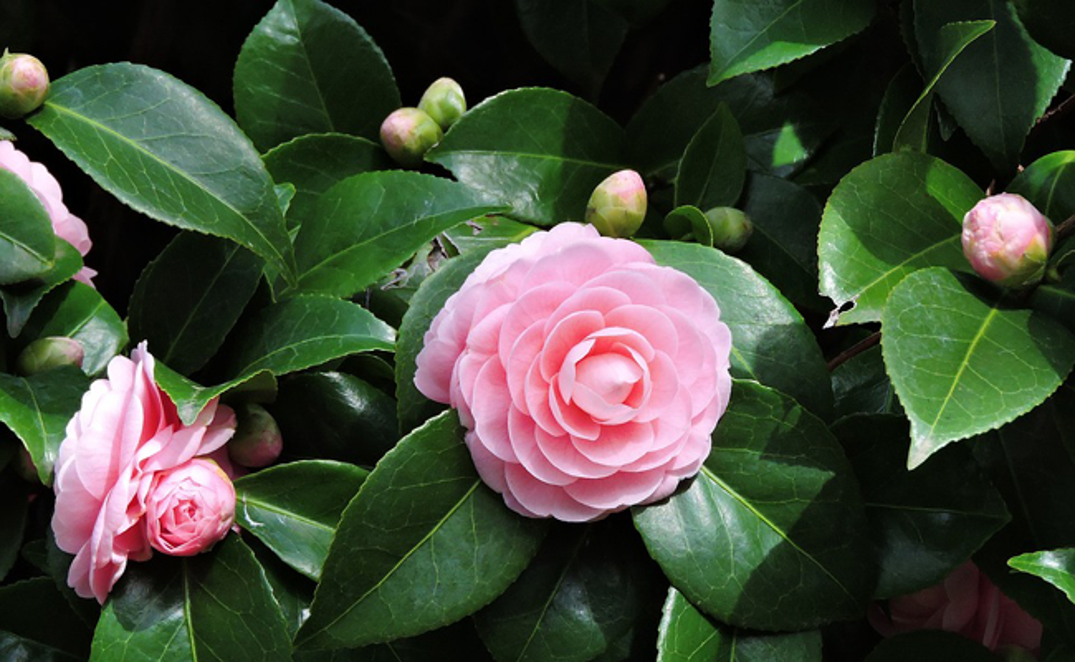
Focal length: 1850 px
[request] Looking at this photo, what's the depth of the camellia bud at (1008, 240)?
(A) 48.1 centimeters (B) 30.0 centimeters
[reply] A
[request] How wide is the camellia bud at (1008, 240) from the gripper's point of view?
(A) 5.6 centimeters (B) 2.3 centimeters (C) 3.6 centimeters
[reply] B
[request] Can you tell how far the layered petal rosette at (581, 373) is from the camera?
(A) 46.0 centimeters (B) 80.3 centimeters (C) 140.0 centimeters
[reply] A
[request] Judging by the image, how wide do you think the green leaf at (166, 156) is?
(A) 3.7 centimeters (B) 1.8 centimeters
[reply] A
[request] The layered petal rosette at (581, 373) less wide than 20 centimeters?
(A) Yes (B) No
[reply] A
[request] What's the as-the-crow-flies distance from the layered petal rosette at (581, 373) to the camellia bud at (1008, 240)?
(A) 11.9 centimeters (B) 5.7 centimeters
[reply] A
